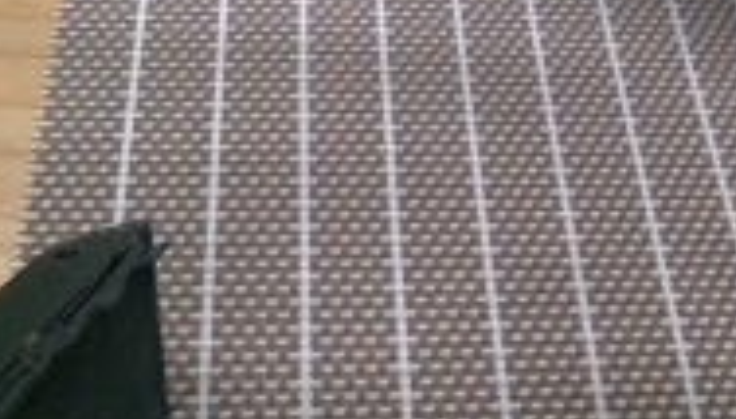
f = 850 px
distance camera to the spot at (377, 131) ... 0.131 m
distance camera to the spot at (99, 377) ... 0.077 m
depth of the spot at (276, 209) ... 0.123 m
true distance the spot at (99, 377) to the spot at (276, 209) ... 0.049 m
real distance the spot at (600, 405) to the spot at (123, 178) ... 0.074 m
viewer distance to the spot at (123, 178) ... 0.125 m
